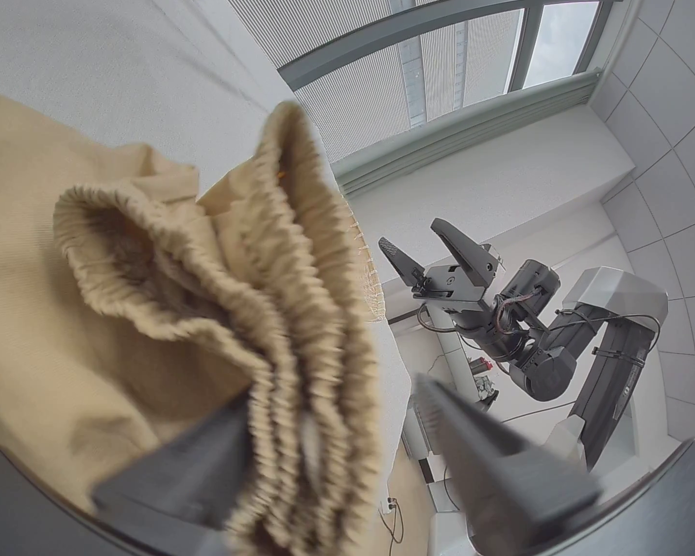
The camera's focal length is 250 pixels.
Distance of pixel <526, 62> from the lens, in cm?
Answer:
118.7 centimeters
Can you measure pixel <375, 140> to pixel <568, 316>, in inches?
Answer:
67.6 inches
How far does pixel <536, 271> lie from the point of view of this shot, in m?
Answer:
0.262 meters
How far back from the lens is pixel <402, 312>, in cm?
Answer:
240.0 centimeters
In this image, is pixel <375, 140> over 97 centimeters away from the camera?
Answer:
Yep
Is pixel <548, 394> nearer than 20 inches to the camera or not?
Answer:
Yep
